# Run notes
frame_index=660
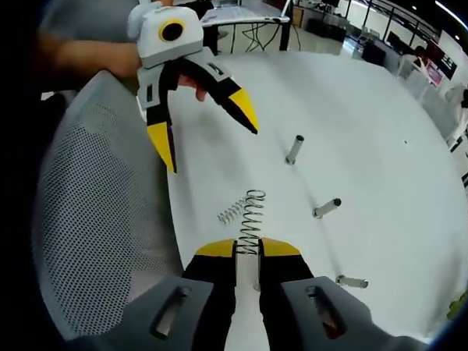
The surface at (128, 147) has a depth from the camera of 0.22 m.
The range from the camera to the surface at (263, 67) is 0.40 m.
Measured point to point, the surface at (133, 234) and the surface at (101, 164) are 0.10 m apart.
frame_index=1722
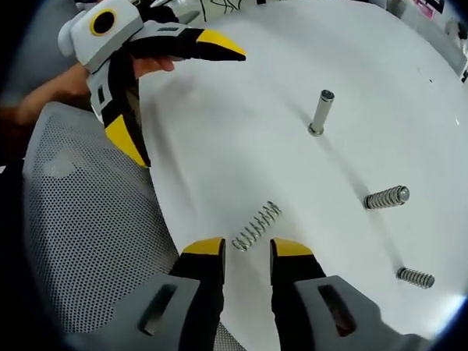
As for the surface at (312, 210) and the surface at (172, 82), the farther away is the surface at (172, 82).
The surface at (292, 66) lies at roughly 0.19 m from the camera.
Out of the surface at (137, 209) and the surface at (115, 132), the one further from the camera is the surface at (137, 209).
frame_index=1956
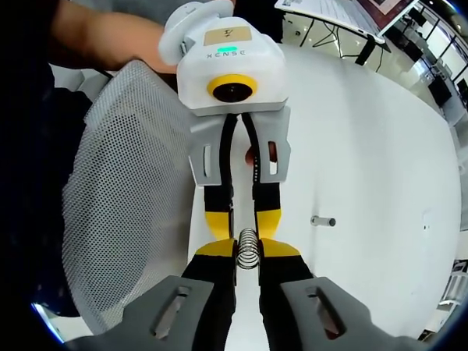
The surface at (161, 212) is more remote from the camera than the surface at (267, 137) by 0.12 m.
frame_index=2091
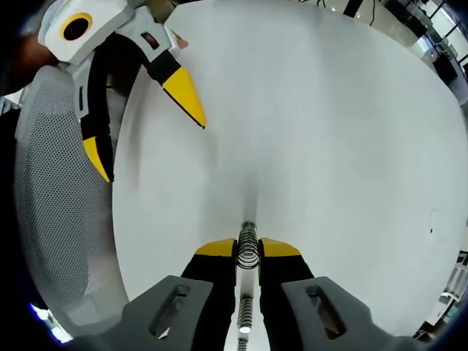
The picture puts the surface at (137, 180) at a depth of 0.18 m.
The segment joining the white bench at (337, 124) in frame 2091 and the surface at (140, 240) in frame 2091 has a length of 0.28 m.
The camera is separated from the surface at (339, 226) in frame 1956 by 0.23 m.
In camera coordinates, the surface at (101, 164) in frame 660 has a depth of 0.16 m.
